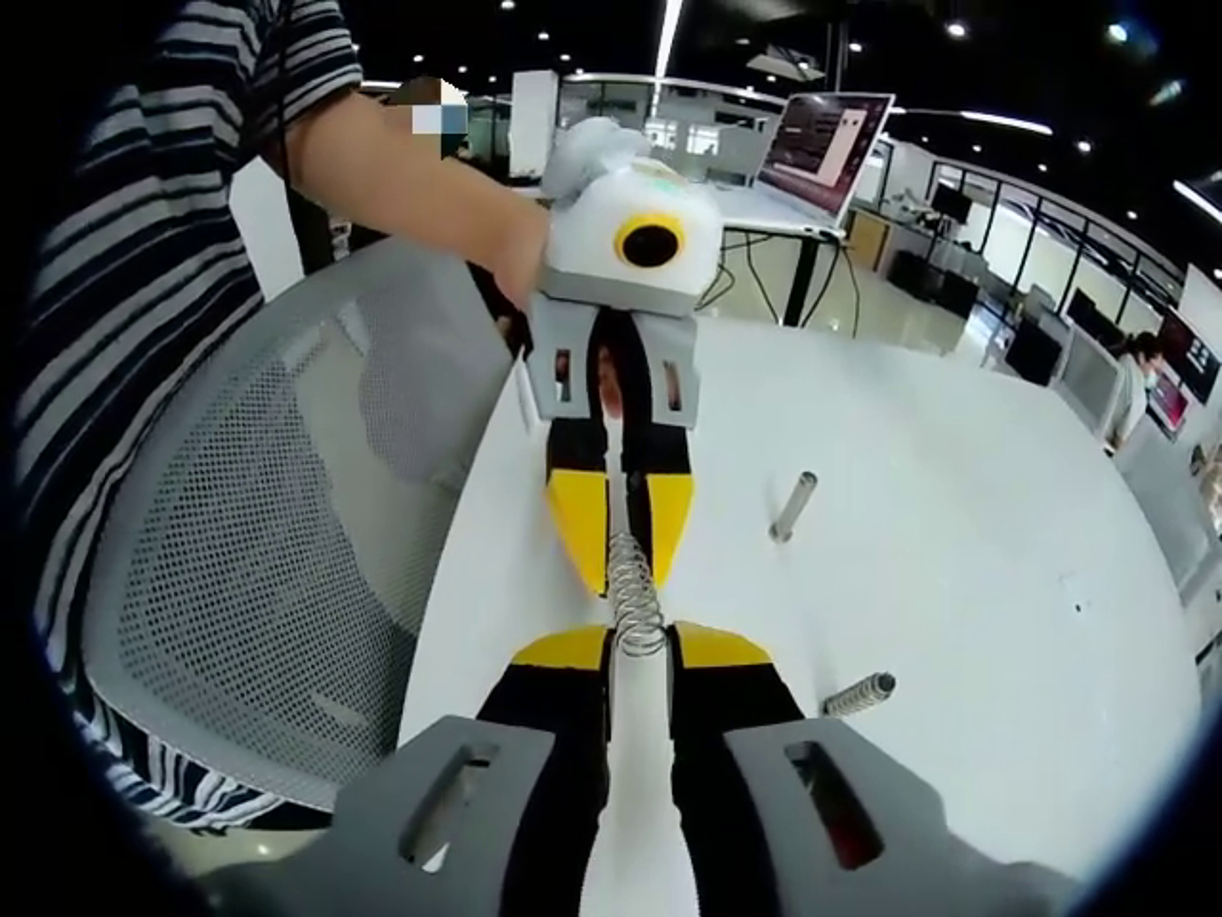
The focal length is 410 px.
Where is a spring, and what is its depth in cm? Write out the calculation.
Position in the image: (631, 581)
Edges: (610, 598), (655, 590)
Span in the image = sqrt((655 - 610)^2 + (598 - 590)^2) = 46 px
Physical span: about 1.6 cm
Depth = focal length * physical span / span in the image = 410 * 1.6 / 46 = 14.3 cm
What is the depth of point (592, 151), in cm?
13.3
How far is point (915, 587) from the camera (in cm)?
23.1
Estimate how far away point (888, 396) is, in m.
0.420
